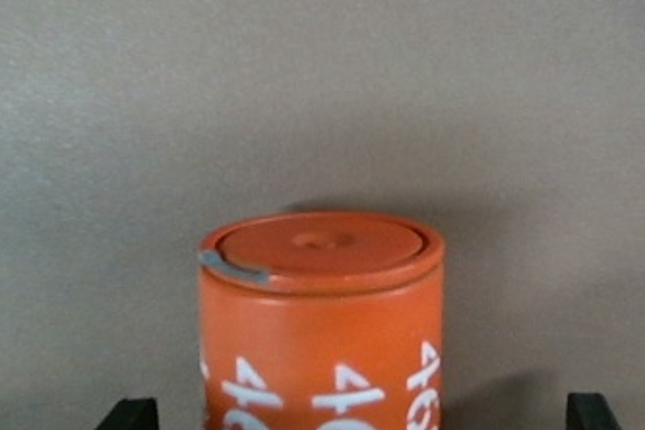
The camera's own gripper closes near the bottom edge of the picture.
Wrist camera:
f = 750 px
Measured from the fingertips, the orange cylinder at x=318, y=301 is 5.8 centimeters away.
